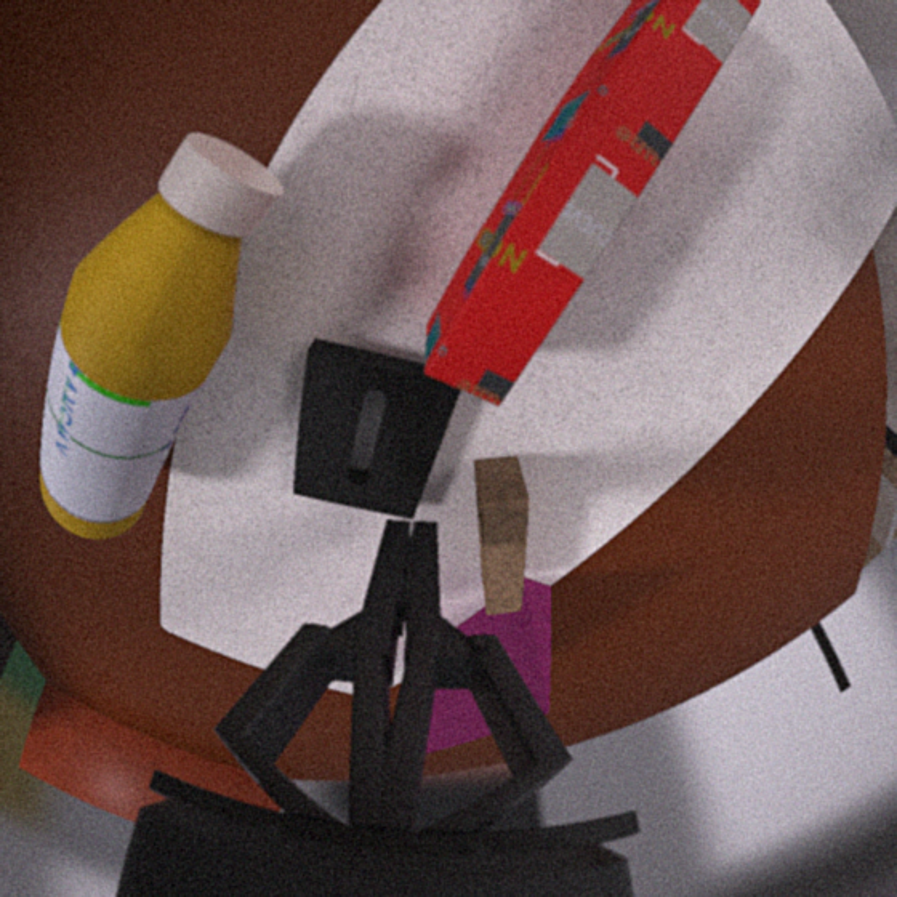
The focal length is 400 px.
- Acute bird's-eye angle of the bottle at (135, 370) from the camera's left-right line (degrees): 44
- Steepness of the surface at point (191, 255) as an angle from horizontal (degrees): 43
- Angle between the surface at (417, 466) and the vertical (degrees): 90
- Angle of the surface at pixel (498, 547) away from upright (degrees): 90
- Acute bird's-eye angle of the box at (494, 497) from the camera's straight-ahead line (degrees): 2
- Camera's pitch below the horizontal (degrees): 53
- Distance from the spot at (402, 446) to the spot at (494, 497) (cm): 4
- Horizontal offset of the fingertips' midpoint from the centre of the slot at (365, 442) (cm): 3
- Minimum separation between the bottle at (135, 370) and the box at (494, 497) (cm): 10
